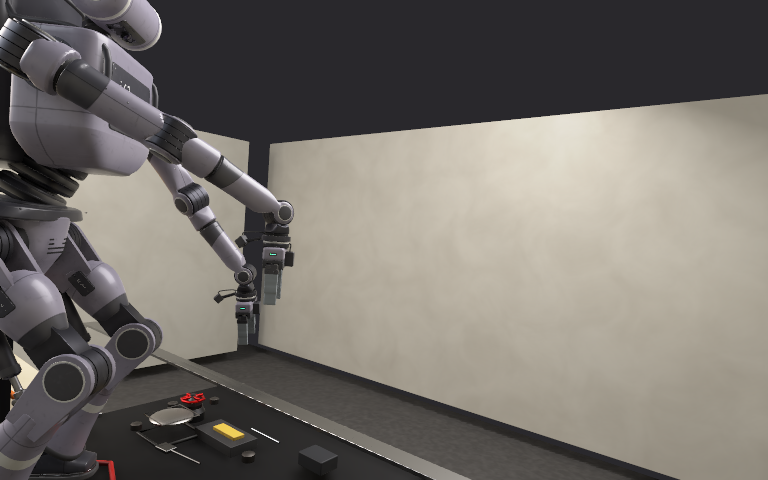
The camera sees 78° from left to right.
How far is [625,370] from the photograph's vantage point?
2960 millimetres

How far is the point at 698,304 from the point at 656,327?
0.26m

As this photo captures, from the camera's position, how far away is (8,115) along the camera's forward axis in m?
1.04

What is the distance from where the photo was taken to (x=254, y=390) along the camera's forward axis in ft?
6.67

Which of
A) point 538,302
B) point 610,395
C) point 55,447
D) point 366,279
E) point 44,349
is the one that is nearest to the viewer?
point 44,349

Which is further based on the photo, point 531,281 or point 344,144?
point 344,144

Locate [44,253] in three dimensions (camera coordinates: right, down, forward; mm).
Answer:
(-805, 32, 1130)

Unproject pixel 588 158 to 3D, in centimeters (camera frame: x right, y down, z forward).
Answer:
(134.4, -53.6, 313.0)

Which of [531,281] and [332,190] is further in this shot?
[332,190]

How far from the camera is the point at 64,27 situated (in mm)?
997

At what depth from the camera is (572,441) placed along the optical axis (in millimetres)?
3147

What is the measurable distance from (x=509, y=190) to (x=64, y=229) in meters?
2.87

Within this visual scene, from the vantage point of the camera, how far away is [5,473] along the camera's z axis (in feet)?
3.22

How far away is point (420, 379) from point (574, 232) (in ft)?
5.60

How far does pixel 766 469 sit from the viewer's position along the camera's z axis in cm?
252.6

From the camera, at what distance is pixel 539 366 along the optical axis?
329.7cm

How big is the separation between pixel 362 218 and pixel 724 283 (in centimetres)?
272.9

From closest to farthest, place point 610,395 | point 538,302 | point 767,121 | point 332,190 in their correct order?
1. point 767,121
2. point 610,395
3. point 538,302
4. point 332,190

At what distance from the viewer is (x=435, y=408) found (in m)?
3.92

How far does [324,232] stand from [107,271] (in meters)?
3.36

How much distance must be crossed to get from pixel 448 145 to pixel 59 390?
10.627 ft

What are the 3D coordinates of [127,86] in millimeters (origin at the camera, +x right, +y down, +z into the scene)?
(-616, -369, 1144)

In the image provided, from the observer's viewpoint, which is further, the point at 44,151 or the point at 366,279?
the point at 366,279
